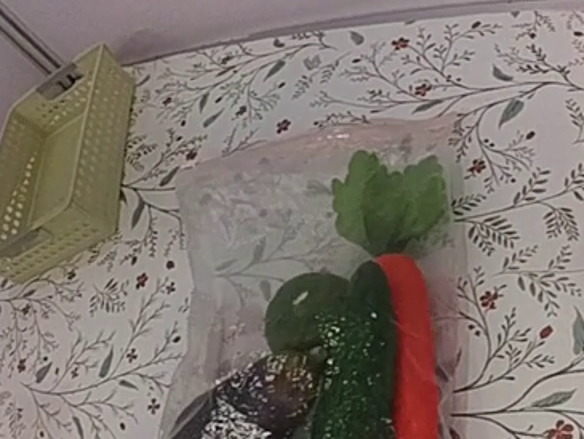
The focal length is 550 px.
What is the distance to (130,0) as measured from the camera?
0.699 m

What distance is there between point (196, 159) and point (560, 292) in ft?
1.324

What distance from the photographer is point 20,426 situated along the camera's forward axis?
1.770 ft

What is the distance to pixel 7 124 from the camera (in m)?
0.746

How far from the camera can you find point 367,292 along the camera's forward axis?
34.0 cm

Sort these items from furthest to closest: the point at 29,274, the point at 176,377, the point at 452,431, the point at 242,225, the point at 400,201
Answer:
the point at 29,274
the point at 242,225
the point at 176,377
the point at 400,201
the point at 452,431

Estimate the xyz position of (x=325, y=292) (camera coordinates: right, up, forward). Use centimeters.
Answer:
(2.2, -4.8, 36.1)

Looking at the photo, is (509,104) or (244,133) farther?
(244,133)

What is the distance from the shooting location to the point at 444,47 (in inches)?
19.63

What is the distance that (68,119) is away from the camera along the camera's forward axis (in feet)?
2.602

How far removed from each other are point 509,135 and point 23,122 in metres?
0.701

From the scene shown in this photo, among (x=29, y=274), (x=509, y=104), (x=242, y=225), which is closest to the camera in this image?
(x=509, y=104)

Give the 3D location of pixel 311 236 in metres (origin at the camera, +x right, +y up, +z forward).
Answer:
(0.016, -0.014, 0.464)

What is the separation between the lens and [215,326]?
1.533 ft

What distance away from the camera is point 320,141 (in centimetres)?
51.1

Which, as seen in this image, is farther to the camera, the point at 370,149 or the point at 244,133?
the point at 244,133

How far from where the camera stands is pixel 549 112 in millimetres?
407

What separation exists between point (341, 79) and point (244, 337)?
27.4 centimetres

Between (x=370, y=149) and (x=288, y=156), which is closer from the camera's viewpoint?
(x=370, y=149)

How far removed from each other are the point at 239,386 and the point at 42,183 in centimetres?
54.9

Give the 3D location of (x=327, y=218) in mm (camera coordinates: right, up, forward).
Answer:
(30, 1, 464)

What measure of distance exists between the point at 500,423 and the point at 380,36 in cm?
40.5

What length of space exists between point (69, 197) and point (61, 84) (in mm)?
292
